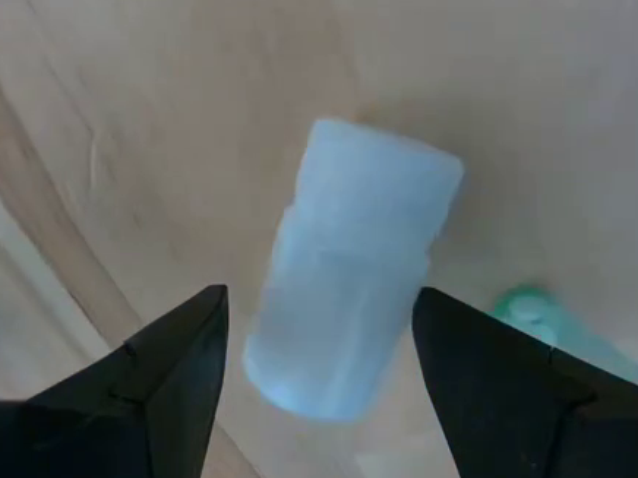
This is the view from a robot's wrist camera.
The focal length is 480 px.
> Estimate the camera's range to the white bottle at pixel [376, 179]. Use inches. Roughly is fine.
4 in
